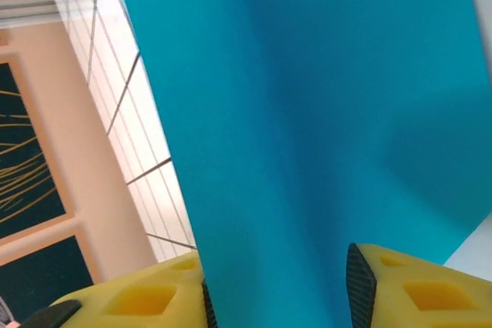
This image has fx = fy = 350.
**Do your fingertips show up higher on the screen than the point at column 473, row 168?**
no

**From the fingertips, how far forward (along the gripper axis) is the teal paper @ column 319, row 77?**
2.1 in

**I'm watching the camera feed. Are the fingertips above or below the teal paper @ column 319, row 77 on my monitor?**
below

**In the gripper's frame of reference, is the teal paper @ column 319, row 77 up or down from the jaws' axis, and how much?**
up by 1.3 in

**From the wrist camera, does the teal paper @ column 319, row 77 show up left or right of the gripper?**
right

